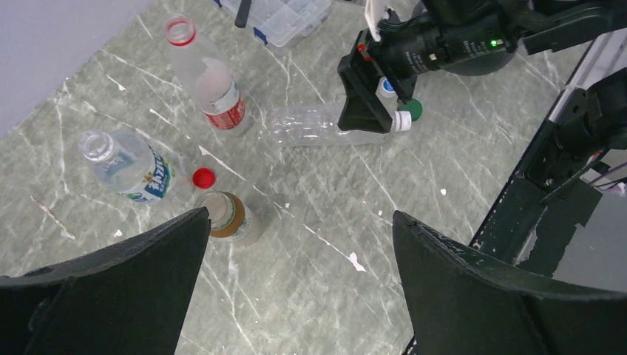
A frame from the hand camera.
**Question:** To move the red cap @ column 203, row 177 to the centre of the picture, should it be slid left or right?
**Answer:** right

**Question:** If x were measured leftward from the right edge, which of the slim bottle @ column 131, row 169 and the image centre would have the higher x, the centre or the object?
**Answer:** the object

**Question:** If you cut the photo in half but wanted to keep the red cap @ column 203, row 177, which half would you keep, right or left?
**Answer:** left

